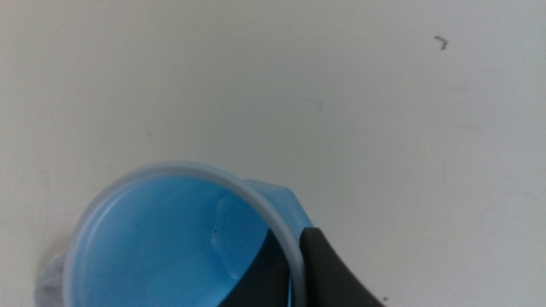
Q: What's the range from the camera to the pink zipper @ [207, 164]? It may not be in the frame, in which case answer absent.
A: absent
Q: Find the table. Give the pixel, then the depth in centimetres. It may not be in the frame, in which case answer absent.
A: [385, 101], 30.0 centimeters
